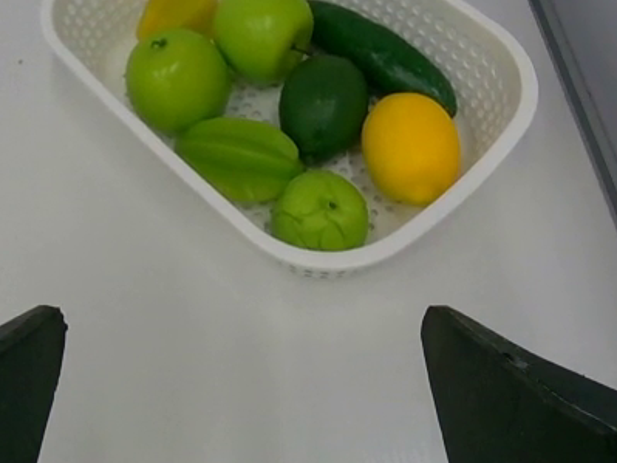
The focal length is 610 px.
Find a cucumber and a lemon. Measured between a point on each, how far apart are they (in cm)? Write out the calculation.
Cucumber: pixel (392, 65), depth ≈ 46.5 cm
Lemon: pixel (409, 137), depth ≈ 41.6 cm
Gap across the image ≈ 6.3 cm
Depth gap = 46.5 − 41.6 = 4.9 cm
Total distance = √(gap across the image² + depth gap²) = √(6.3² + 4.9²) = 8.0 cm
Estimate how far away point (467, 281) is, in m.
0.44
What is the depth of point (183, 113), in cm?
45.4
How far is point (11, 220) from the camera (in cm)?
48.2
